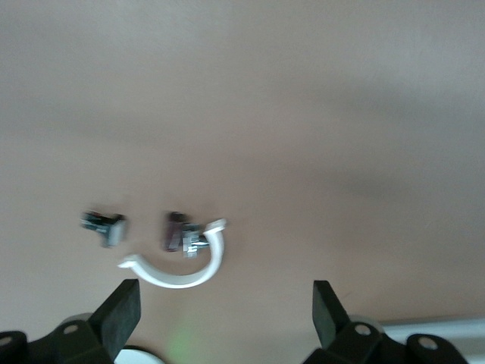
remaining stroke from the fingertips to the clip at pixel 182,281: 0.34 metres
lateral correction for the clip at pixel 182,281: left
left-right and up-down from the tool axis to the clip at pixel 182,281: 0.10 metres to the left, then 0.14 metres down
